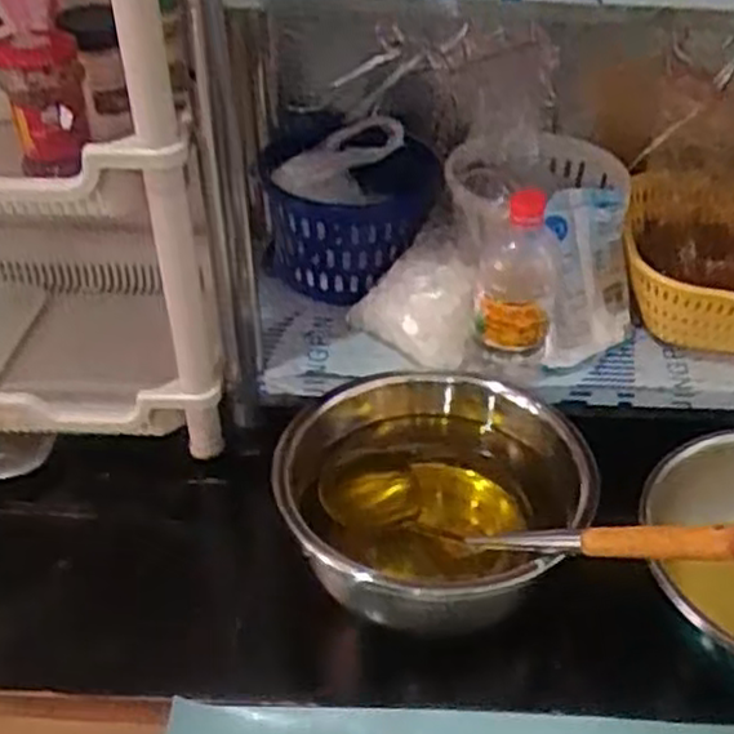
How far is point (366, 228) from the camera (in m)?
0.877
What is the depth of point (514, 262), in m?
0.765
